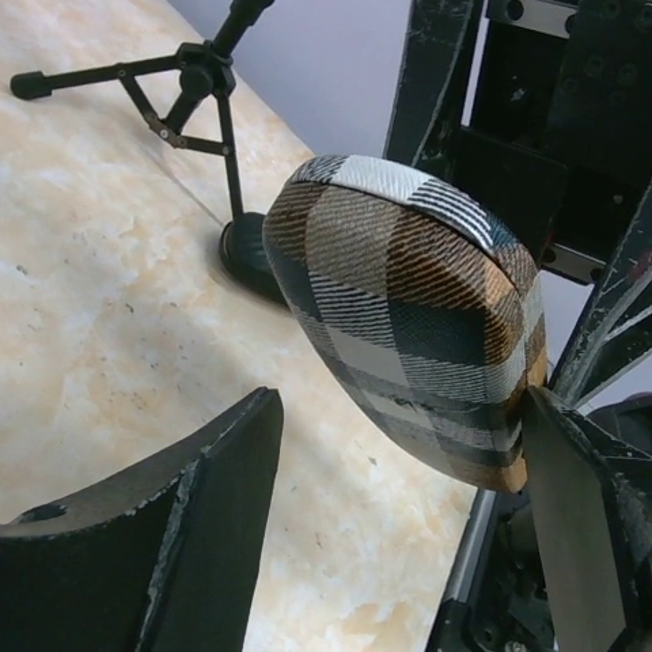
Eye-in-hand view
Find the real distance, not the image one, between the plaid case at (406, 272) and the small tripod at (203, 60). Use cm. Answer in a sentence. The plaid case at (406, 272) and the small tripod at (203, 60) sit about 35.8 cm from each other.
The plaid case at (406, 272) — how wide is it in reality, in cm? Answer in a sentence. The estimated width of the plaid case at (406, 272) is 7.0 cm.
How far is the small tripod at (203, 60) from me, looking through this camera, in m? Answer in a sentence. The depth of the small tripod at (203, 60) is 0.393 m.
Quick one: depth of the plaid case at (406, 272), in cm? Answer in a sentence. The camera is separated from the plaid case at (406, 272) by 10.6 cm.
